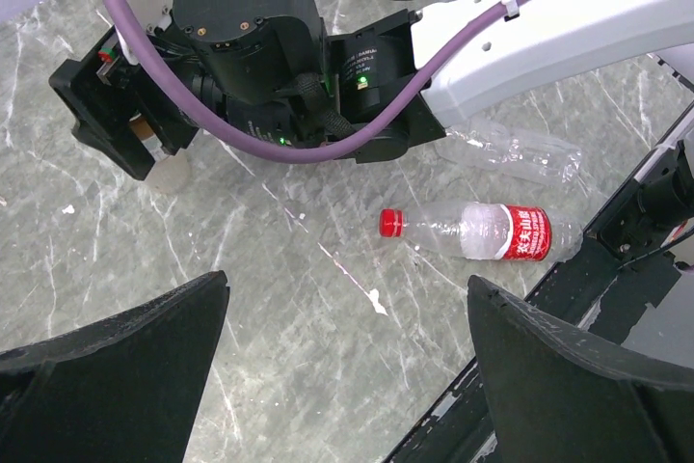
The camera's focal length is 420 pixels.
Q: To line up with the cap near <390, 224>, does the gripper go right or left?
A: right
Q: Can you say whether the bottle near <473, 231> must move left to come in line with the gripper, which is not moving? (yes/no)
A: yes
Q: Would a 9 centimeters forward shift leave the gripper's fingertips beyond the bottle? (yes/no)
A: no
